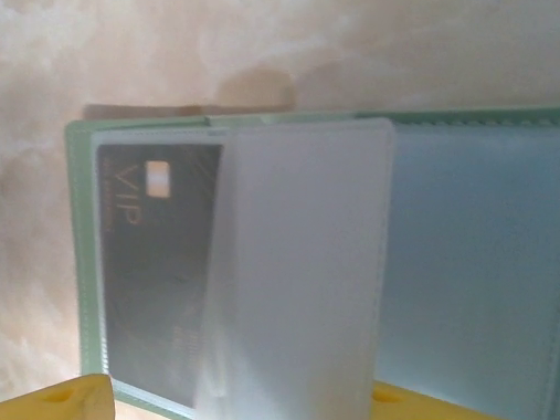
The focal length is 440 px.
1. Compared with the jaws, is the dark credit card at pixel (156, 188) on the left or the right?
left
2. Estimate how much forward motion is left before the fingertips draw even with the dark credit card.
5.8 cm
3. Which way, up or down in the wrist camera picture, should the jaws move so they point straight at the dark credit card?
up
